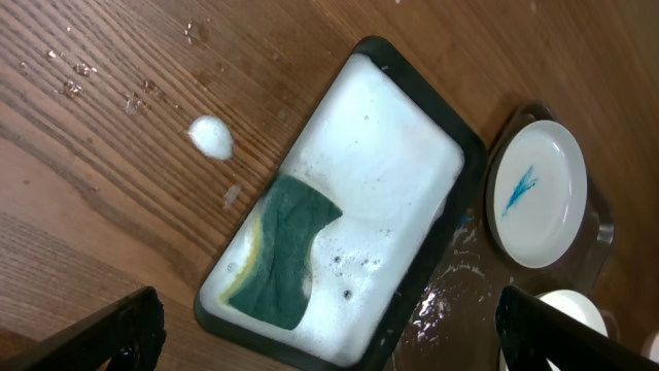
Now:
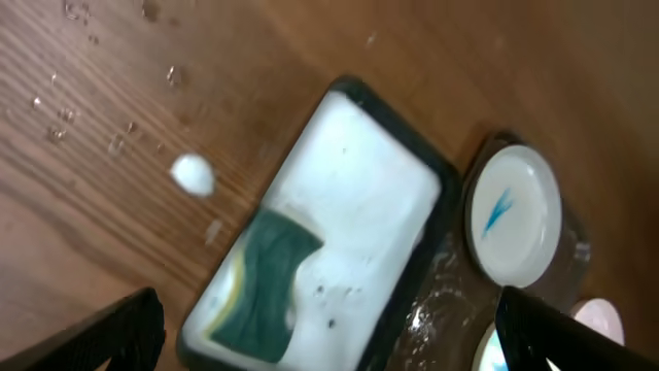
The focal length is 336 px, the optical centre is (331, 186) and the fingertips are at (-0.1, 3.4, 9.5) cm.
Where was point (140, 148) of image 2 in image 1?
[157, 108]
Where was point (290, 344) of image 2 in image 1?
[306, 313]
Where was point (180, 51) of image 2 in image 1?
[198, 5]
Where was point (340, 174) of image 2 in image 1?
[361, 143]
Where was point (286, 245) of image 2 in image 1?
[304, 212]
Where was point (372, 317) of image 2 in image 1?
[388, 290]
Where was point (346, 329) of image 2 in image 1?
[362, 300]
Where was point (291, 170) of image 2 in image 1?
[312, 136]
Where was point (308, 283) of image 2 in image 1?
[325, 253]
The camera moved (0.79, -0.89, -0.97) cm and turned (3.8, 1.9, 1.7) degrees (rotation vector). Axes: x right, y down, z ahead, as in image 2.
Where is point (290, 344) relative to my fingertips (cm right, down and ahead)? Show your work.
In image 1: (306, 313)
Lens distortion: small
Corrected for the turn = (306, 313) rotated by (-3.8, -1.9, -1.7) degrees = (298, 340)
Disparity in x = 298 - 290 = 8 px, too small to triangulate
Depth ≈ 29.9 cm
Right of the camera = (x - centre x) × depth / focal length = (290 - 331) × 29.9 / 336 = -3.6 cm
Down from the camera = (y - centre y) × depth / focal length = (344 - 186) × 29.9 / 336 = 14.1 cm
From the fingertips = (right, down, depth) - fingertips = (-3.6, 14.1, 29.9) - (-0.1, 3.4, 9.5) = (-3.5, 10.7, 20.4) cm
Between the fingers? no
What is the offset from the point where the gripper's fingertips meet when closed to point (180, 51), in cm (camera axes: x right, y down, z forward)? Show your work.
In image 1: (198, 5)
Lens distortion: small
Corrected for the turn = (198, 5) rotated by (-3.8, -1.9, -1.7) degrees = (185, 35)
Disparity in y = 35 - 51 = -16 px
Pixels from centre = 35 - 186 = -151 px
Depth = (focal length × move down - pixels from centre × move ahead) / disparity = (336 × (-0.89) - (-151) × (-0.97)) / (-16) = (-299.04 - 146.47) / (-16) = -445.51 / (-16) = 27.8 cm
Right of the camera ≈ -12.6 cm
Down from the camera ≈ -11.3 cm
From the fingertips = (right, down, depth) - fingertips = (-12.6, -11.3, 27.8) - (-0.1, 3.4, 9.5) = (-12.5, -14.7, 18.3) cm
Between the fingers? no
